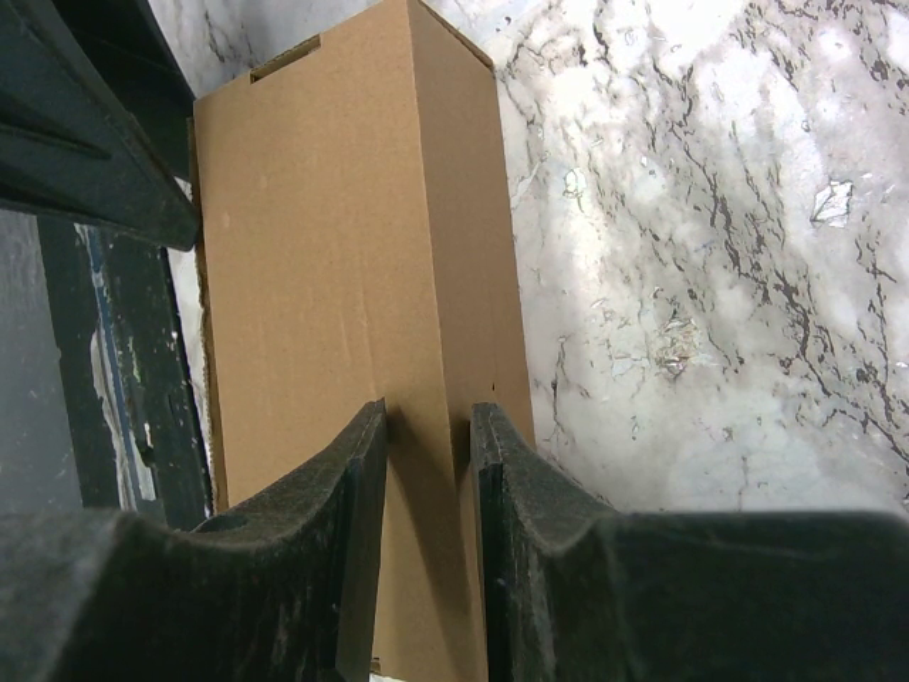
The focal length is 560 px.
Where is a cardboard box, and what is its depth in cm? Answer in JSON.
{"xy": [361, 276], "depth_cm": 15.2}
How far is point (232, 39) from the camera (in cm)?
25.8
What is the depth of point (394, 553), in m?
0.149
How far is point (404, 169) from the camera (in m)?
0.144
